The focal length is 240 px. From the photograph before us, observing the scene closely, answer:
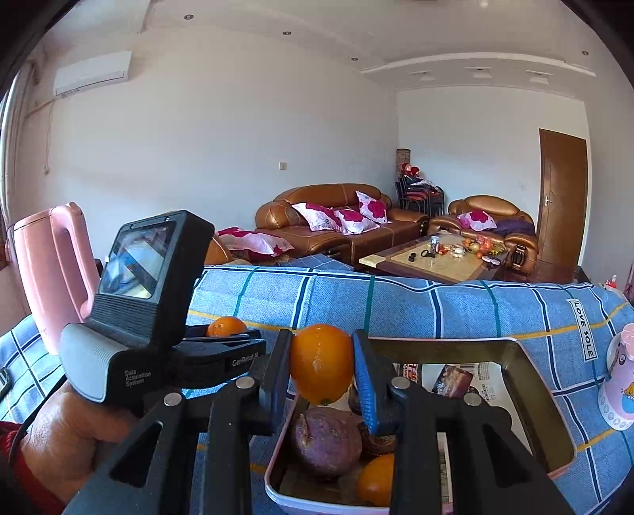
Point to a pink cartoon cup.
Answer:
(619,380)

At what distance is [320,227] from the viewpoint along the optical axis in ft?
7.124

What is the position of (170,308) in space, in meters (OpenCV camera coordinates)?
(-0.073, 0.017, 0.102)

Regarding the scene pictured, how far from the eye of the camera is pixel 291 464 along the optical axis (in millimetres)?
130

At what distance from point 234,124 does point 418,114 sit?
10.918 ft

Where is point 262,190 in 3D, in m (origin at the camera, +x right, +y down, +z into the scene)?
(-0.625, -0.889, 2.474)

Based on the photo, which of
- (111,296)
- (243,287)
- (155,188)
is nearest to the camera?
(111,296)

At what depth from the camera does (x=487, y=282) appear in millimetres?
269

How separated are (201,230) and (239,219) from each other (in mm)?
2446

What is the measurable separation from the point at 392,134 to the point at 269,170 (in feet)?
8.786

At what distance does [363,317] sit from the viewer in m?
0.258

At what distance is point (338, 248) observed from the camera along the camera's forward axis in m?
2.043

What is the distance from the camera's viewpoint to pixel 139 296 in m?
0.091

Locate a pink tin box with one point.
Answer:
(527, 364)

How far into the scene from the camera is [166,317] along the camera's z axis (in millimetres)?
99

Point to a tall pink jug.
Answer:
(52, 269)

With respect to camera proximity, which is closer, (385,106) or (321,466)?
(321,466)

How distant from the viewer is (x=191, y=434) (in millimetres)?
57

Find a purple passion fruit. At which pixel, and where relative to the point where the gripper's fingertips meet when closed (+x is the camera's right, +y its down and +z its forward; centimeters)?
[325, 441], offset (0.2, 6.0, -1.4)

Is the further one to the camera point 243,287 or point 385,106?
point 385,106

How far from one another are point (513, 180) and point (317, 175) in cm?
309.6
